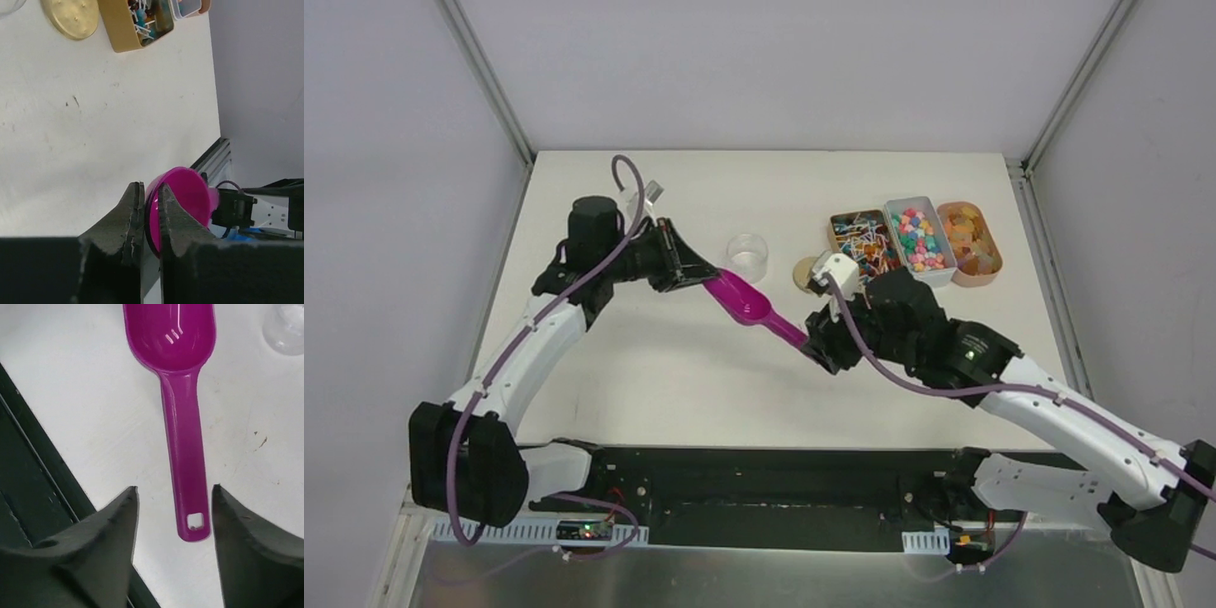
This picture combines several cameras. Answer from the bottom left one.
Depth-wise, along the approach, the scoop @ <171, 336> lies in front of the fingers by 88mm.
